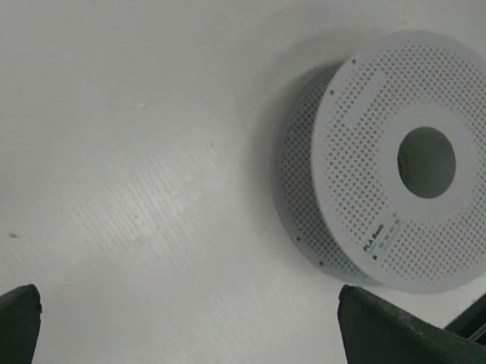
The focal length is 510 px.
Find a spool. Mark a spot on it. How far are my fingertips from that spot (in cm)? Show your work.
Where the fingertips would meet: at (187, 298), depth ≈ 14.9 cm
Spool: at (410, 168), depth ≈ 41.4 cm
Forward = object depth - fingertip depth = 41.4 - 14.9 = 26.5 cm
Right of the fingertips ≈ 18.0 cm
Down from the fingertips ≈ -7.6 cm
Distance = √(forward² + right² + down²) = √(26.5² + 18.0² + (-7.6)²) = 32.9 cm
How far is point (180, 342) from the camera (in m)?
0.391
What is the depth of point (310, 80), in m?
0.420
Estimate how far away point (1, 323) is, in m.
0.120
